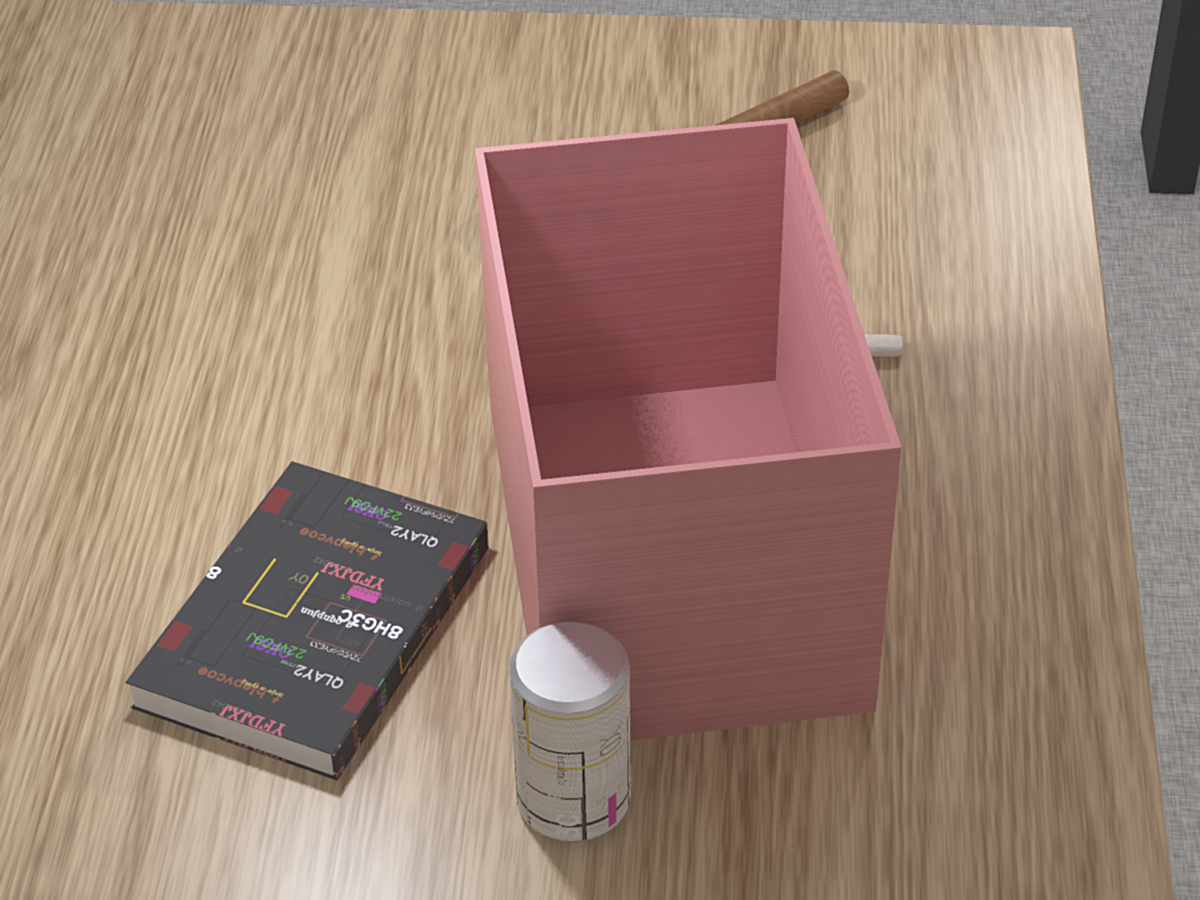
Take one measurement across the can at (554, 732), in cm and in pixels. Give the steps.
Real size: about 6.4 cm
Endpoints: (513, 732), (629, 732)
Apparent size = 629 - 513 = 116 px
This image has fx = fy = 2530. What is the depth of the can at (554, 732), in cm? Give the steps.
Depth = focal length * real size / apparent size = 2530 * 6.4 / 116 = 139.6 cm
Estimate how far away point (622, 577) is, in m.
1.404
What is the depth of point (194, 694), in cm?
150.1
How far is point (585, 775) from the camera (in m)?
1.404
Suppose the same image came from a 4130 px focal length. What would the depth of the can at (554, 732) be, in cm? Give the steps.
Depth = focal length * real size / apparent size = 4130 * 6.4 / 116 = 227.9 cm
